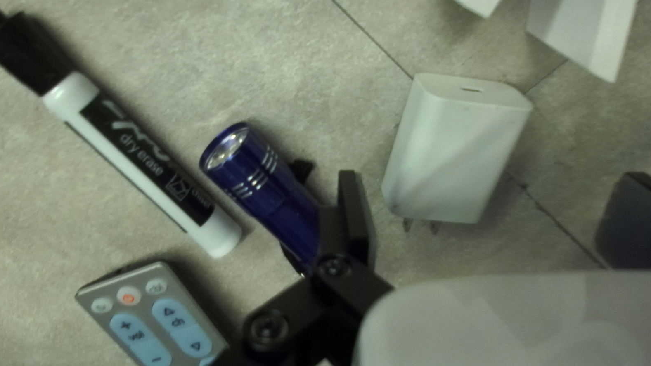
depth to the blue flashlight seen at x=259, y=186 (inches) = 6.4
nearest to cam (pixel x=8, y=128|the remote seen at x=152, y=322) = pixel x=8, y=128
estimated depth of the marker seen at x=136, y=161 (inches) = 6.3
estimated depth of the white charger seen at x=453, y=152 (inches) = 6.3
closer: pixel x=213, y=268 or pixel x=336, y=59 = pixel x=336, y=59
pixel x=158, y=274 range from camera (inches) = 7.6
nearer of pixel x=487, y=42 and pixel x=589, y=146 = pixel x=487, y=42
